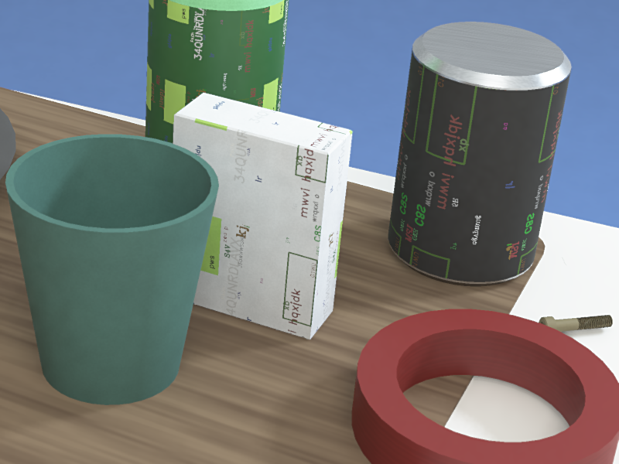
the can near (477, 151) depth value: 60.8 centimeters
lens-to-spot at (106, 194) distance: 56.7 centimeters
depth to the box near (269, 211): 57.4 centimeters
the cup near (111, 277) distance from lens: 50.3 centimeters
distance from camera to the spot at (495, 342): 57.4 centimeters
